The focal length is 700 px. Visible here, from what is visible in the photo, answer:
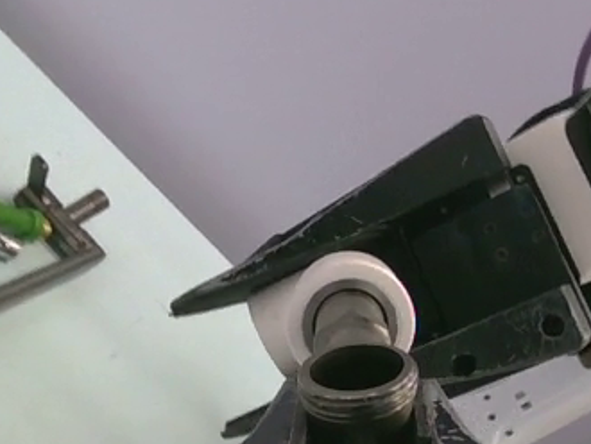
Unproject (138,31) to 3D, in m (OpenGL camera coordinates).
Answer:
(-0.182, 0.222, -0.882)

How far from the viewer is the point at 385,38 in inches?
31.24

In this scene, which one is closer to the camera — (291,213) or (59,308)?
(59,308)

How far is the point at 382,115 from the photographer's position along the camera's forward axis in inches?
31.89

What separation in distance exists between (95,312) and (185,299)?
398 mm

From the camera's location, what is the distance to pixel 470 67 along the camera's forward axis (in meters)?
0.771

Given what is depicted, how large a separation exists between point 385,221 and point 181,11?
0.681 metres

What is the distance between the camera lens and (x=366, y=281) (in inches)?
6.50

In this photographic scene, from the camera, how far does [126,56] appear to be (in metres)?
0.892

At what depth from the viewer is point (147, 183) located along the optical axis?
83.4 centimetres

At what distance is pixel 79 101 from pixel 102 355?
0.444 meters

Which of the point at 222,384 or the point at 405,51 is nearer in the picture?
the point at 222,384

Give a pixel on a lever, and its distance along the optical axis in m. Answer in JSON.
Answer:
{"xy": [9, 285], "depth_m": 0.531}

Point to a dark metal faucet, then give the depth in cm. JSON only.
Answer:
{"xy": [359, 410], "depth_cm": 11.5}

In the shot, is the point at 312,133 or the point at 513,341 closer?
the point at 513,341

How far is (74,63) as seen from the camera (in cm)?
91.5

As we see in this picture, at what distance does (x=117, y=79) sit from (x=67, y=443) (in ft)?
1.736

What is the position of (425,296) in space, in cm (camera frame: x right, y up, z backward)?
(4.9, -2.8, -25.9)

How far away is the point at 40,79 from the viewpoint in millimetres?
837
